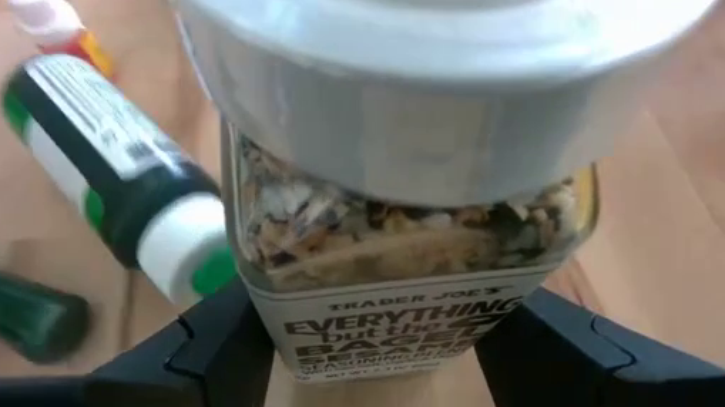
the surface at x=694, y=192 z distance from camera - 14.3 cm
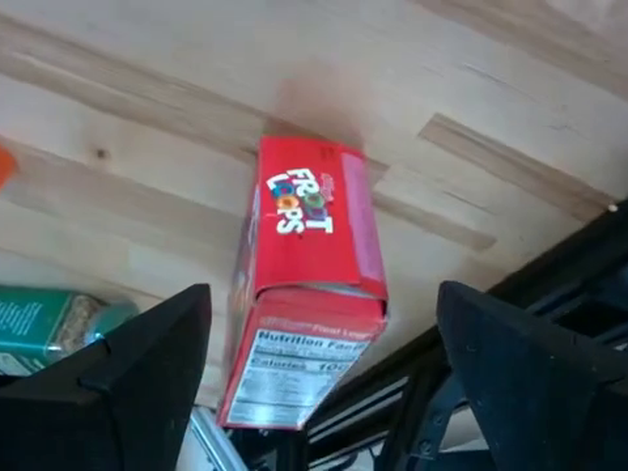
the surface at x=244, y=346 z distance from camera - 13.6 cm
